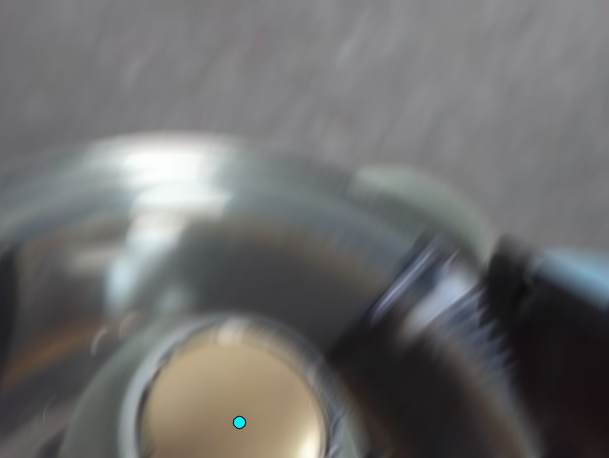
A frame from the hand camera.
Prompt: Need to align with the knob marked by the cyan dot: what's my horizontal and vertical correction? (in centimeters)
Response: left: 0.3 centimeters; down: 4.2 centimeters

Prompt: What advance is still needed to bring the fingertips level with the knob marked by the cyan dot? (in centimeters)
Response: 1.1 centimeters

